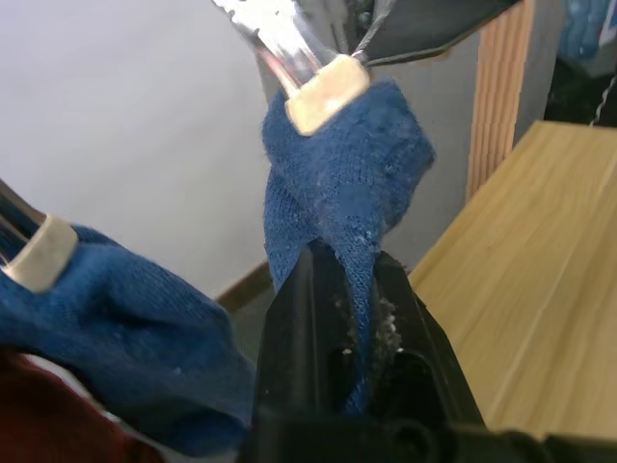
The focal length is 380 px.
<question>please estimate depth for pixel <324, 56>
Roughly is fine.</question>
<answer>10 centimeters</answer>
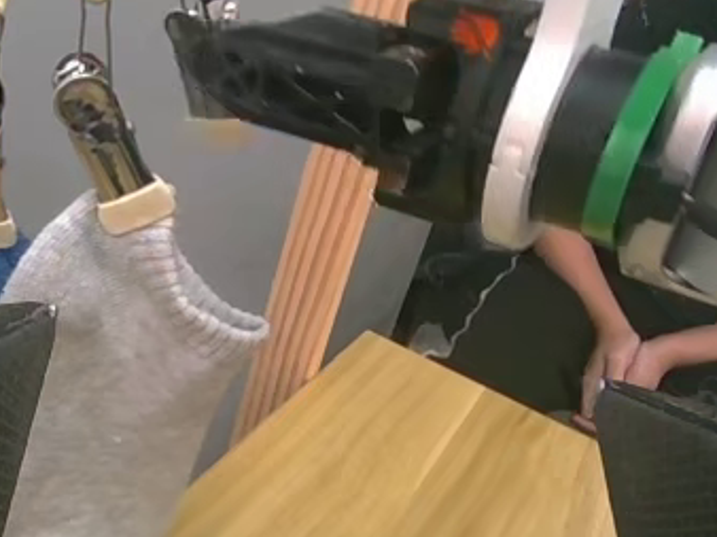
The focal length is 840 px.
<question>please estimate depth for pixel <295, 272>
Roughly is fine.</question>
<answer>56 centimeters</answer>
